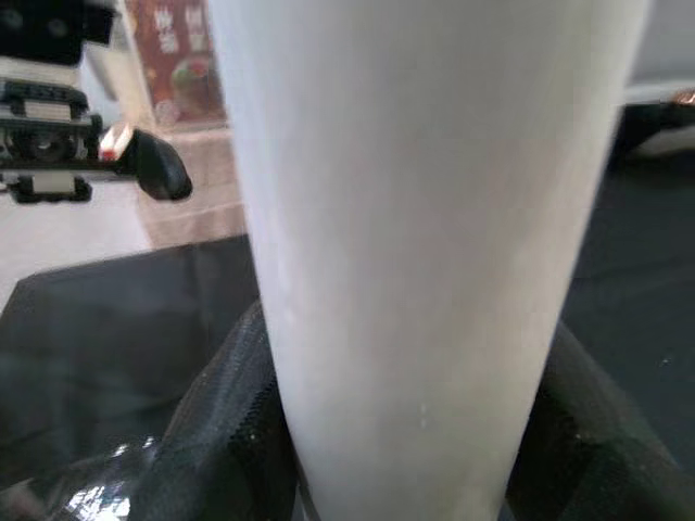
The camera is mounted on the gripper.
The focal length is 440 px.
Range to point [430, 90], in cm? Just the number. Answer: 4.3
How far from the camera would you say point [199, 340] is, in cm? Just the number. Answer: 29.8
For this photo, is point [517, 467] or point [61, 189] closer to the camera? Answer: point [517, 467]
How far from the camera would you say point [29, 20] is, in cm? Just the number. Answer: 21.8
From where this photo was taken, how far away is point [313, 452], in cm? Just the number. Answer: 6.2
